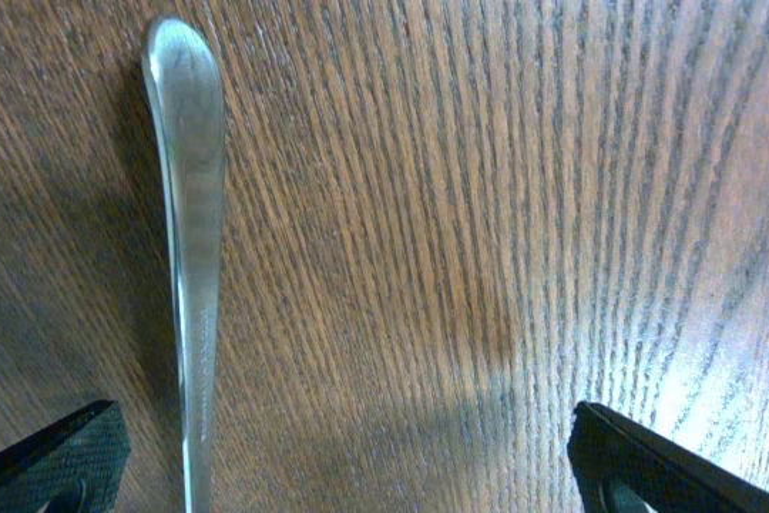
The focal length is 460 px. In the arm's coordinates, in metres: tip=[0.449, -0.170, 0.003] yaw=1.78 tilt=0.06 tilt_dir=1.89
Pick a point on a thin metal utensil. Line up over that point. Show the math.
Thin metal utensil: pixel (180, 64)
Going straight down, the gripper lands at: (338, 392)
Error right in the image ≈ -0.024 m
Error up in the image ≈ 0.069 m
Image right, in the arm's axes = (cos(yaw), sin(yaw)) = (cos(1.78), sin(1.78)) = (-0.208, 0.978)
Image up, in the arm's axes = (-sin(yaw), cos(yaw)) = (-0.978, -0.208)
Move = error right × image right + error up × image up = -0.024 × (-0.208, 0.978) + 0.069 × (-0.978, -0.208) = (-0.062, -0.038) m
Target = tip + move = (0.449, -0.170) + (-0.062, -0.038) = (0.387, -0.208) m
Length of the move = √((-0.062)² + (-0.038)²) = 0.073 m
Already lined up (within 0.02 m)? 0.073 ≥ 0.02, so no
